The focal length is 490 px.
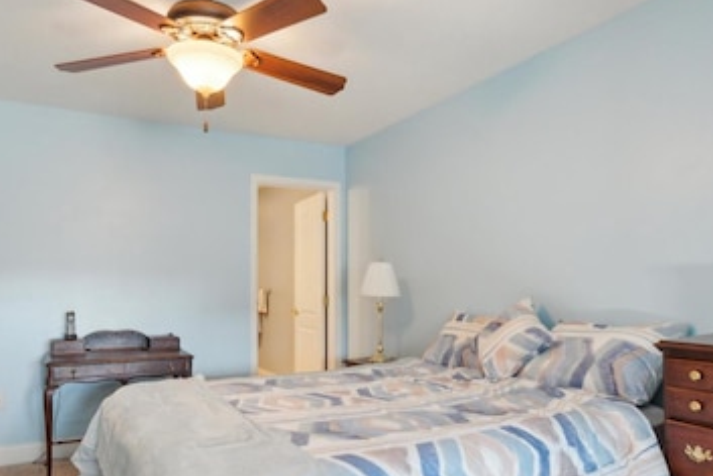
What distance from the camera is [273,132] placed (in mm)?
4286

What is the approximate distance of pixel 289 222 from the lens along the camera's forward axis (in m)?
6.08

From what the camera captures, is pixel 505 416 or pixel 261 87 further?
pixel 261 87

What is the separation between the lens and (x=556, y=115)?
2943mm

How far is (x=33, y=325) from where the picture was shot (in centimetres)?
337

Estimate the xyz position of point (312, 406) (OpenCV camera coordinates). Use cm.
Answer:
(-20, 72, 202)

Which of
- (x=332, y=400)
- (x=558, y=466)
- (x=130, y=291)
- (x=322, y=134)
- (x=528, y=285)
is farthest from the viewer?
(x=322, y=134)

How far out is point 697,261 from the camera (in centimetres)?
228

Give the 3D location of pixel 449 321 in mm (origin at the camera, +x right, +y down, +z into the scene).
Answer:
(598, 572, 3267)

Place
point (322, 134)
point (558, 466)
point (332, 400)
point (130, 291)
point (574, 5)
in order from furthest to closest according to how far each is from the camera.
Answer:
1. point (322, 134)
2. point (130, 291)
3. point (574, 5)
4. point (332, 400)
5. point (558, 466)

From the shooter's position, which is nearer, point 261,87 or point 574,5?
point 574,5

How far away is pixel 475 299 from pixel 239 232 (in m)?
2.09

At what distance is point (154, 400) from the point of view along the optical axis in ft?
6.46

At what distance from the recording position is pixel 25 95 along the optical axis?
334 cm

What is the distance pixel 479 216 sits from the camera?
341 centimetres

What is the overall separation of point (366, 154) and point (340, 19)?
2086 mm

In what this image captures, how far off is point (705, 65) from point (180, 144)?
3437mm

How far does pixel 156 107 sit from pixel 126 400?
234 cm

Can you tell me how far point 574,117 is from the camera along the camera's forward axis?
2.85 metres

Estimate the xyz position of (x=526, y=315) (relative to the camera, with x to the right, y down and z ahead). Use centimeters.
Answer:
(92, 45, 276)

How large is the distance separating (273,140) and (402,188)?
4.20 ft

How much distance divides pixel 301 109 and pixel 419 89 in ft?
2.86

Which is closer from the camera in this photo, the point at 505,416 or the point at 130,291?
the point at 505,416
